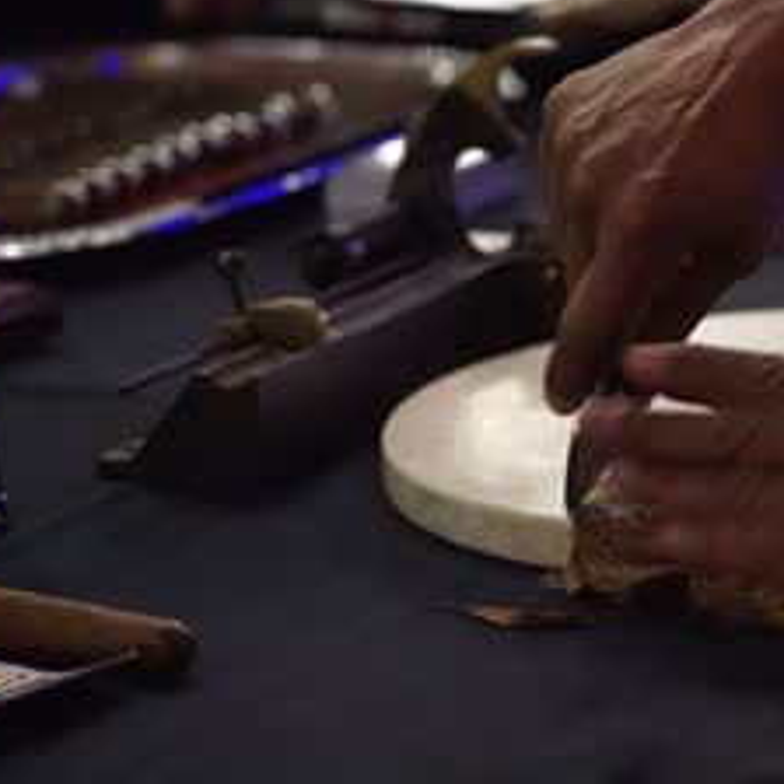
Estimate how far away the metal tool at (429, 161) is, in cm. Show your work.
Edges: (552, 38), (323, 289)
True size across the line of sight ≈ 12.1 cm
Size in the image = sqrt((552 - 323)^2 + (289 - 38)^2) = 340 px
Focal length ≈ 4480 px
Depth = focal length * true size / size in the image = 4480 * 12.1 / 340 = 159.4 cm
